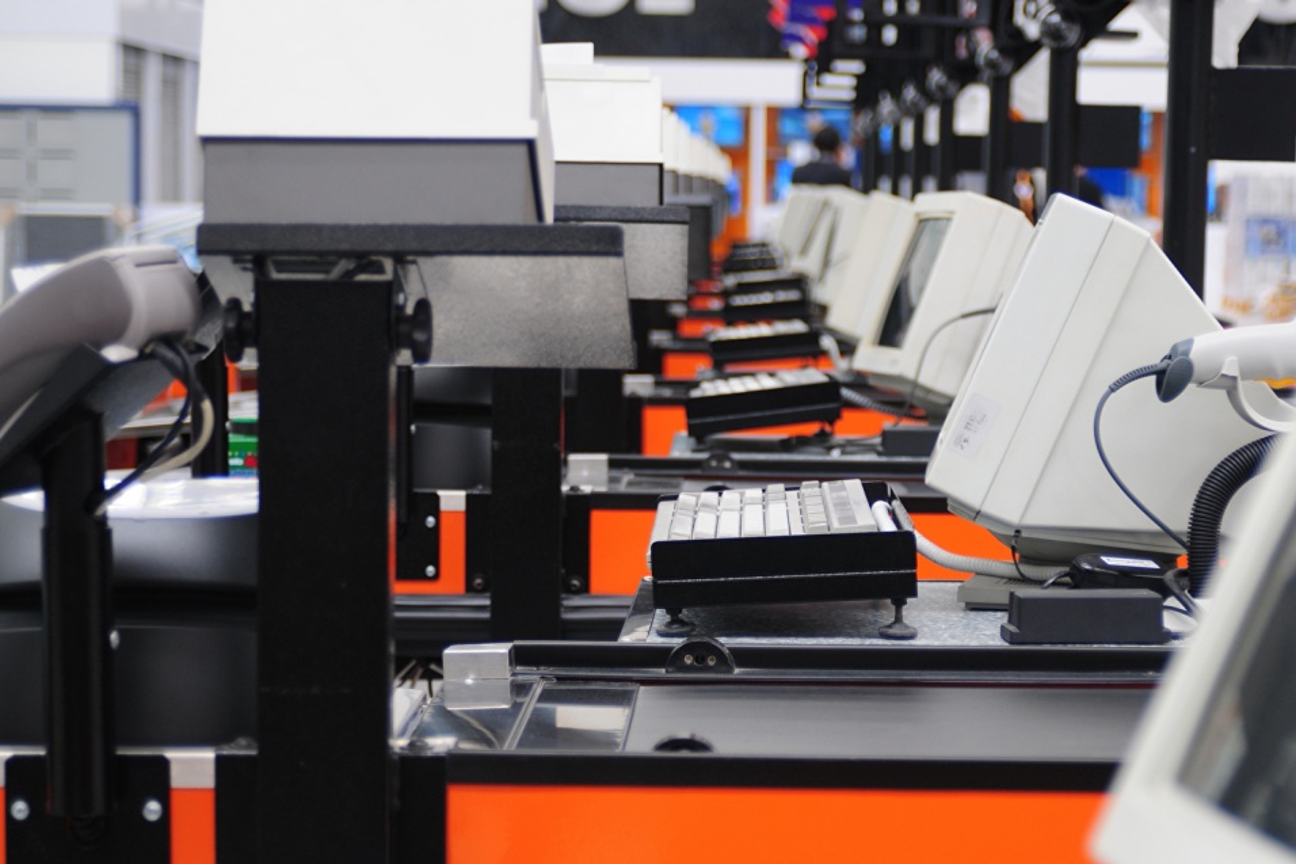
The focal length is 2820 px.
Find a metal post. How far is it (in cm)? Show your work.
Location: (77, 624)
Edge pixels: (75, 421), (80, 817)
Size in pixels = √((80 - 75)² + (817 - 421)²) = 396 px
True size ≈ 25.0 cm
Distance from the camera = focal length · true size / size in pixels = 2820 · 25.0 / 396 = 178.0 cm
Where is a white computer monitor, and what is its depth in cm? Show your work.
Location: (1062, 384)
Edge pixels: (1052, 560), (1112, 214)
Size in pixels = √((1112 - 1052)² + (560 - 214)²) = 351 px
True size ≈ 28.2 cm
Distance from the camera = focal length · true size / size in pixels = 2820 · 28.2 / 351 = 226.6 cm
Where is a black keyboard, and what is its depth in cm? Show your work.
Location: (784, 548)
Edge pixels: (651, 551), (915, 541)
Size in pixels = √((915 - 651)² + (551 - 541)²) = 264 px
True size ≈ 19.8 cm
Distance from the camera = focal length · true size / size in pixels = 2820 · 19.8 / 264 = 211.5 cm
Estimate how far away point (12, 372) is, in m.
1.736
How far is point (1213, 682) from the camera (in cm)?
126.2
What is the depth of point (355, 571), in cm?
174.3
